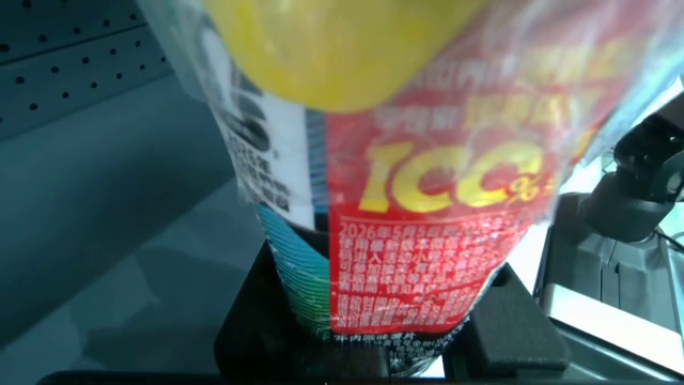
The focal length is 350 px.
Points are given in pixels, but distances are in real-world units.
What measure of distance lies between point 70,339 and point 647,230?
57.9 cm

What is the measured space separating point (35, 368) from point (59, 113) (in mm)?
216

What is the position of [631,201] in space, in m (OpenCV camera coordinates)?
(0.347, 0.005, 0.414)

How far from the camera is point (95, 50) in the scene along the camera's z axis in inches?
11.79

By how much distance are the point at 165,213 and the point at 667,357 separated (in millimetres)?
484

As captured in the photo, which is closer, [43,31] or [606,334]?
[43,31]

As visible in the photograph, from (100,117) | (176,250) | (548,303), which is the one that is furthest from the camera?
(548,303)

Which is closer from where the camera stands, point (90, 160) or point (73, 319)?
point (73, 319)

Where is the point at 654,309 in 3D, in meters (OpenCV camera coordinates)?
(0.348, 0.125, 0.384)

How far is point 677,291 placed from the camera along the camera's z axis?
401mm

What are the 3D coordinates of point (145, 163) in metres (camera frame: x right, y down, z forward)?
(-0.163, -0.028, 0.289)

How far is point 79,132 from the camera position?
0.959 ft

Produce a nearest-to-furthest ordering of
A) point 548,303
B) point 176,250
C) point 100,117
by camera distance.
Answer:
point 176,250 → point 100,117 → point 548,303

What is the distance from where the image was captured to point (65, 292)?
20.5 centimetres

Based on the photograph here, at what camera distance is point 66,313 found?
0.198 meters

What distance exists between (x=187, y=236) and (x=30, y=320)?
0.095 meters

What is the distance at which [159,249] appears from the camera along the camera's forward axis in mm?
241

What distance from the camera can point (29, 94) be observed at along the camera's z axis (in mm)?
272

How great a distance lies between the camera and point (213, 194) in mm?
288

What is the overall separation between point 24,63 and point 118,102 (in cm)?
7.2

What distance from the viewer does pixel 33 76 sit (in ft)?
0.886

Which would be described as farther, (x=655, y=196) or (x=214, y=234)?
(x=655, y=196)
